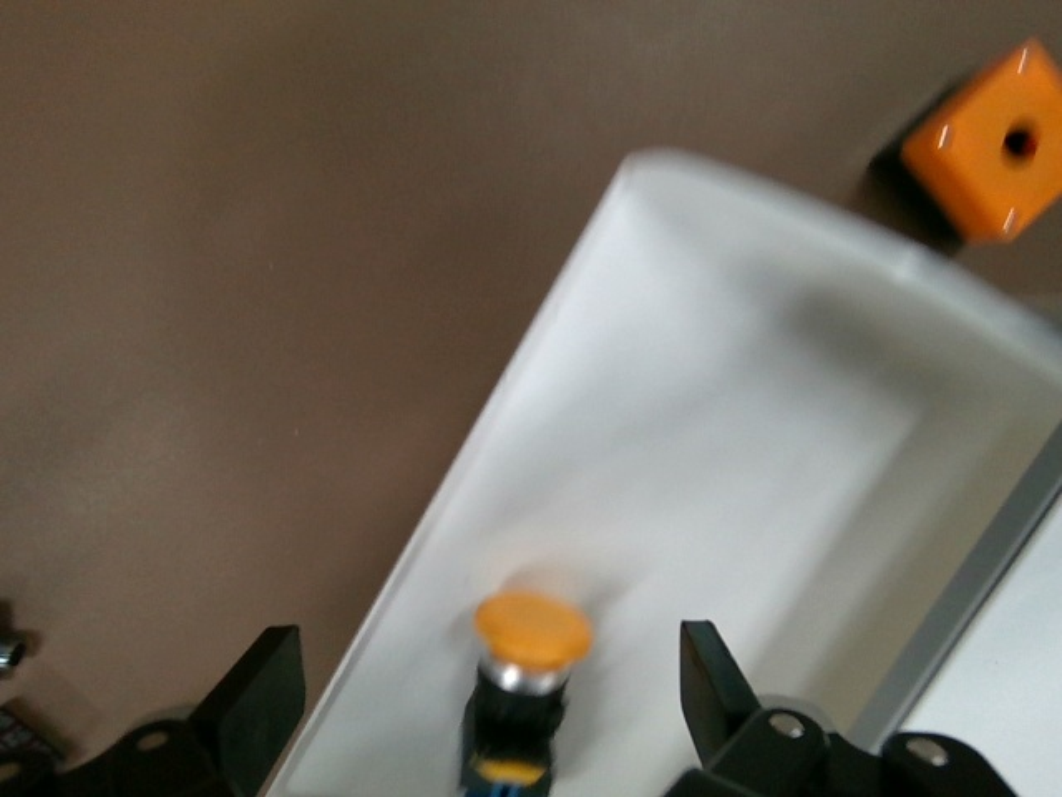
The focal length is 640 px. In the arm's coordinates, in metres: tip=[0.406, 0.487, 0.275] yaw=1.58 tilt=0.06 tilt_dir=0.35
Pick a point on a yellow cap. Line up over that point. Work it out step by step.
Yellow cap: at (528, 630)
Going straight down, the gripper lands at: (506, 419)
Offset right in the image ≈ 0.011 m
Offset up in the image ≈ -0.086 m
Image right, in the arm's axes = (cos(yaw), sin(yaw)) = (cos(1.58), sin(1.58)) = (-0.009, 1.000)
Image up, in the arm's axes = (-sin(yaw), cos(yaw)) = (-1.000, -0.009)
Move = offset right × image right + offset up × image up = 0.011 × (-0.009, 1.000) + (-0.086) × (-1.000, -0.009) = (0.086, 0.012) m
Target = tip + move = (0.406, 0.487) + (0.086, 0.012) = (0.492, 0.499) m
Length of the move = √(0.086² + 0.012²) = 0.087 m
Lined up before the move (within 0.02 m)? 0.087 ≥ 0.02, so no
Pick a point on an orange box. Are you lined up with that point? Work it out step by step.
Orange box: at (986, 150)
Going straight down, the gripper lands at: (506, 419)
Offset right in the image ≈ 0.277 m
Offset up in the image ≈ 0.161 m
Image right, in the arm's axes = (cos(yaw), sin(yaw)) = (cos(1.58), sin(1.58)) = (-0.009, 1.000)
Image up, in the arm's axes = (-sin(yaw), cos(yaw)) = (-1.000, -0.009)
Move = offset right × image right + offset up × image up = 0.277 × (-0.009, 1.000) + 0.161 × (-1.000, -0.009) = (-0.163, 0.276) m
Target = tip + move = (0.406, 0.487) + (-0.163, 0.276) = (0.243, 0.763) m
Length of the move = √((-0.163)² + 0.276²) = 0.321 m
Lined up (within 0.02 m)? 0.321 ≥ 0.02, so no
